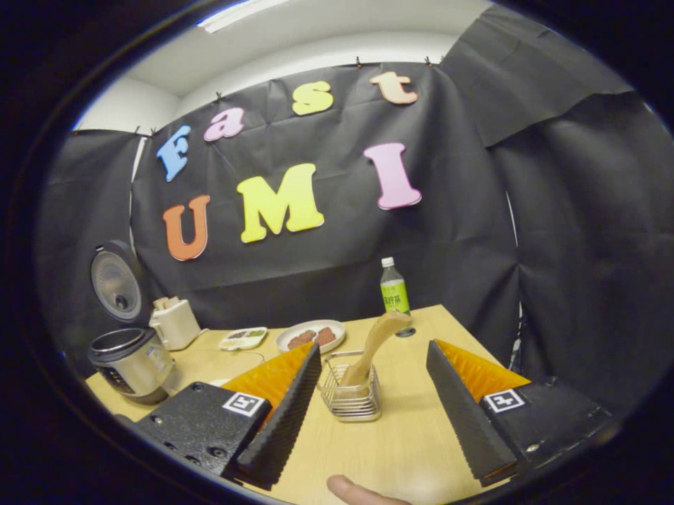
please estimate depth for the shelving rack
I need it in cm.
I can't see the shelving rack here.
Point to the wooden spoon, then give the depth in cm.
x=375, y=341, 23.3 centimetres
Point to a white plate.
x=311, y=334
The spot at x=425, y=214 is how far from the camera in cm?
76.3 centimetres.
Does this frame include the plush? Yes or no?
No.
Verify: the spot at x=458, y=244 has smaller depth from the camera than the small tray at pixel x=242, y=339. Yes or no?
No.
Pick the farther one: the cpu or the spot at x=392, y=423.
I don't see any cpu in this image.
